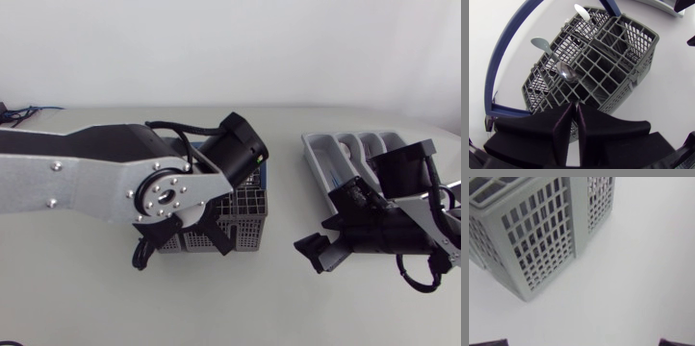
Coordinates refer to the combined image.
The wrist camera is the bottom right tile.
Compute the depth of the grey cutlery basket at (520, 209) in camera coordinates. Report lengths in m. About 0.142 metres.
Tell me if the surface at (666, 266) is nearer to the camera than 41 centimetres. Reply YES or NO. YES
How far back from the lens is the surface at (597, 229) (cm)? I'd estimate 25.9 centimetres.
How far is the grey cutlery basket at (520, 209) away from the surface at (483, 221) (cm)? About 2.4 centimetres apart.
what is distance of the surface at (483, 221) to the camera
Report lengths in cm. Close to 12.8 centimetres.
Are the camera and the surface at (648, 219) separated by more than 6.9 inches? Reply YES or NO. YES
